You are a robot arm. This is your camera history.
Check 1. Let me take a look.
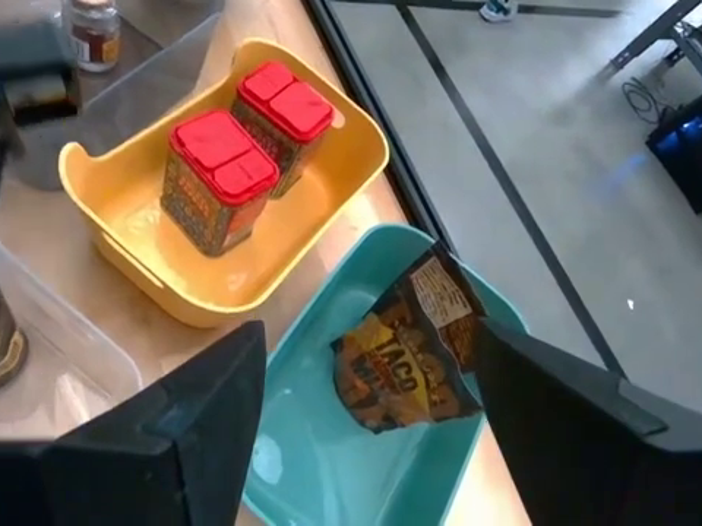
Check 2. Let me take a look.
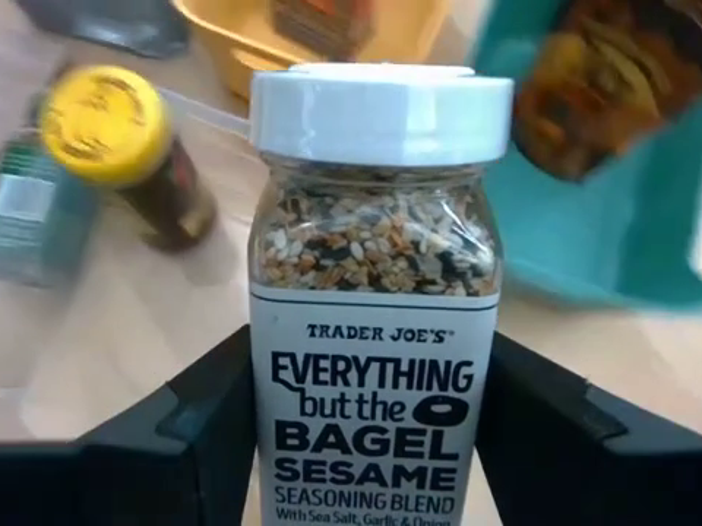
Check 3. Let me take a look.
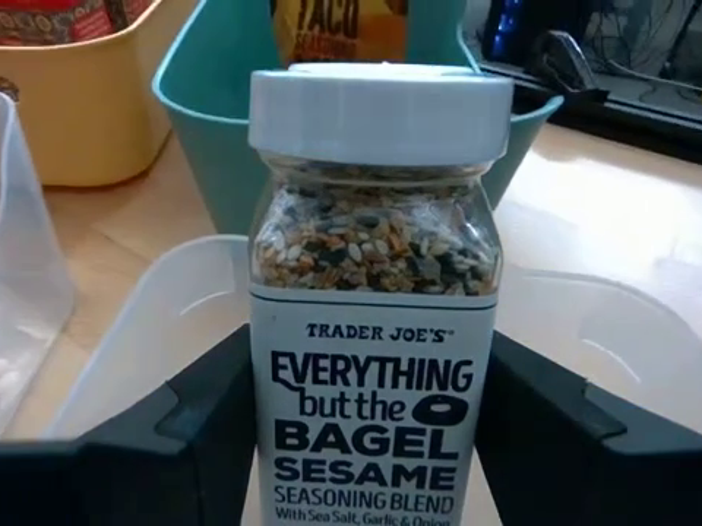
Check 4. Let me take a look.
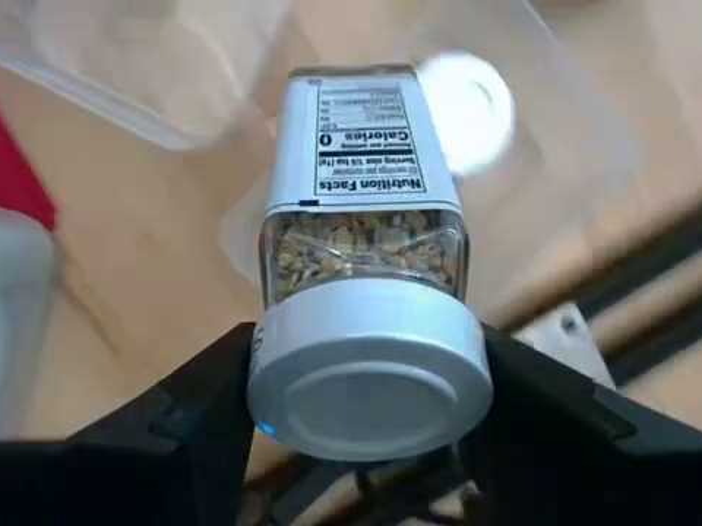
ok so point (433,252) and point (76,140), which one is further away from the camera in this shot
Point (76,140).
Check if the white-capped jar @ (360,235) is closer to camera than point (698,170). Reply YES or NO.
YES.
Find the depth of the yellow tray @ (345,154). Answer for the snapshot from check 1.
0.390 m.
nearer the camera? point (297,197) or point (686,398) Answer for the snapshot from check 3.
Point (297,197).
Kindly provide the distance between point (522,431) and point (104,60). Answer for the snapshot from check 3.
0.210 m.
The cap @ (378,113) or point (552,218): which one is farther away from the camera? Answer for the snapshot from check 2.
Point (552,218).
